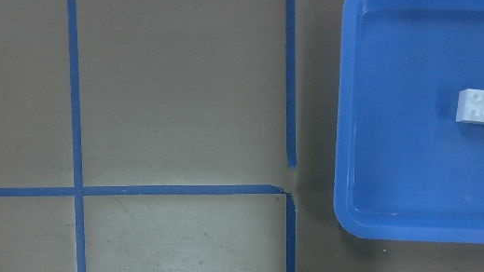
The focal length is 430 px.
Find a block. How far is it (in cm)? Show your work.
Pixel: (477, 103)
Endpoints: (476, 123), (479, 90)
Apparent span = sqrt((479 - 476)^2 + (123 - 90)^2) = 33 px
Physical span: about 3.3 cm
Distance = focal length * physical span / apparent span = 430 * 3.3 / 33 = 43.0 cm
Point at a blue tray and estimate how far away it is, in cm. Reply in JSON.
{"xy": [425, 176], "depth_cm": 46.8}
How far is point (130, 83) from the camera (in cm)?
48.3
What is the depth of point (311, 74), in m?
0.47
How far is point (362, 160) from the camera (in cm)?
47.1
